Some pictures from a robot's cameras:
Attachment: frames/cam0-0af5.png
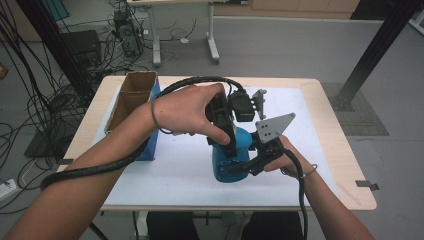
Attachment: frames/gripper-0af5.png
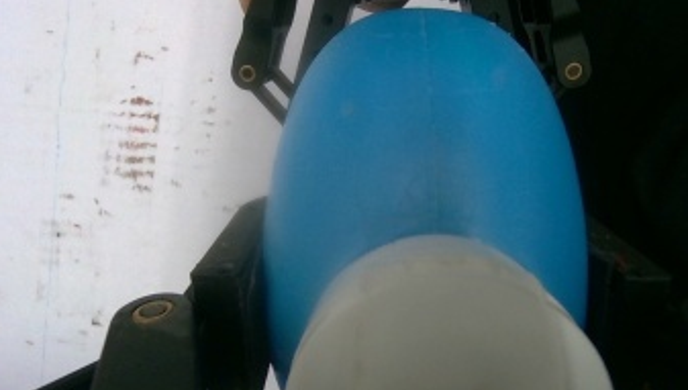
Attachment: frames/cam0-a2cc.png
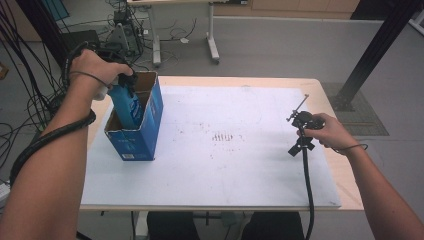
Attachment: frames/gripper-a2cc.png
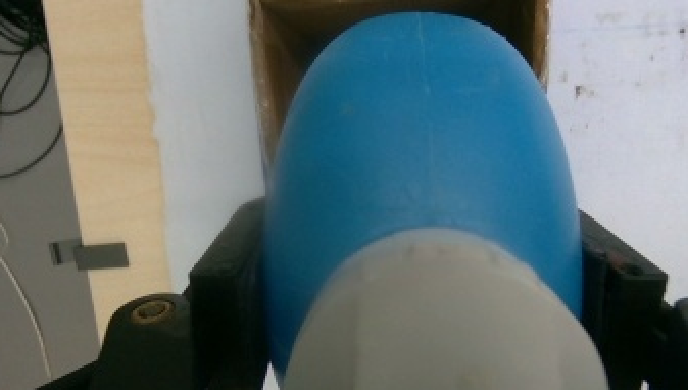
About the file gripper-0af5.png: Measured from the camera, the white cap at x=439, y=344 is 5.0 cm away.
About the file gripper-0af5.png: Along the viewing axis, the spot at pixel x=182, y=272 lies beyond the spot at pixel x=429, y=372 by 30.9 cm.
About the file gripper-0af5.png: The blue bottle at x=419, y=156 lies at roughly 6.5 cm from the camera.
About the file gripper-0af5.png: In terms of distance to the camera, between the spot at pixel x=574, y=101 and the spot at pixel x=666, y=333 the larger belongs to the spot at pixel x=574, y=101.
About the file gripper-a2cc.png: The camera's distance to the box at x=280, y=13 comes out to 16.5 cm.
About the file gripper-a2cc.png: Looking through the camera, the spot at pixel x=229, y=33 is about 32.4 cm away.
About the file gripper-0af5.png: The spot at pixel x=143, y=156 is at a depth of 35.0 cm.
